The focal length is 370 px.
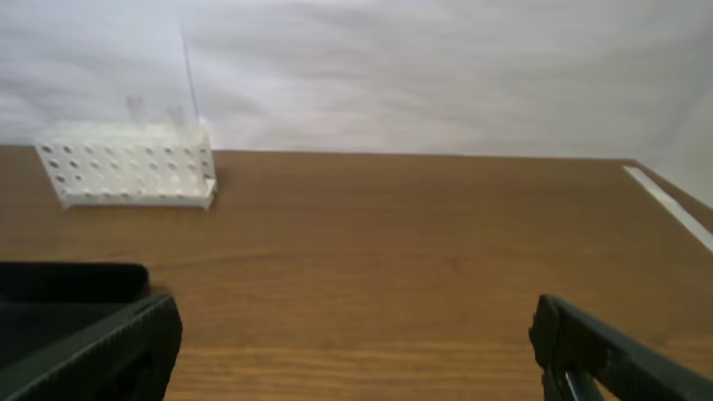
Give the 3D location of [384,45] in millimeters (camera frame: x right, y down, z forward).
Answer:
(42, -238, 540)

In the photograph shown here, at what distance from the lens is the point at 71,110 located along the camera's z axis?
0.559 m

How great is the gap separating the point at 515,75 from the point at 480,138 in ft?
0.374

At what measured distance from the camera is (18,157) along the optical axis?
54.7cm

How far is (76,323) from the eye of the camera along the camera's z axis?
30.7cm

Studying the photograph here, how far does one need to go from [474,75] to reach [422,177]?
183 mm

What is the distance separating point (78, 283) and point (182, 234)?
11.8 cm

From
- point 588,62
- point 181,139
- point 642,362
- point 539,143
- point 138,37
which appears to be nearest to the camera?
point 642,362

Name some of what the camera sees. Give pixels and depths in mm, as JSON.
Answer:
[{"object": "rack", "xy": [128, 166], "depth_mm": 427}]

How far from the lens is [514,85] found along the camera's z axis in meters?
0.590

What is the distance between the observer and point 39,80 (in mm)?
533

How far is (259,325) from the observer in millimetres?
321

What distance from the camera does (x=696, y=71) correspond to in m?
0.604

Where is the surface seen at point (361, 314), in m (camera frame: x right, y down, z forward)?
(0.004, 0.103, 0.338)

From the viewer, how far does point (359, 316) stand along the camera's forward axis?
1.106 feet

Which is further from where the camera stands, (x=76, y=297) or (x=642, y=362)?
(x=76, y=297)

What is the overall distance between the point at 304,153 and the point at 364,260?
280mm

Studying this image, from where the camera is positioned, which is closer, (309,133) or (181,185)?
(181,185)
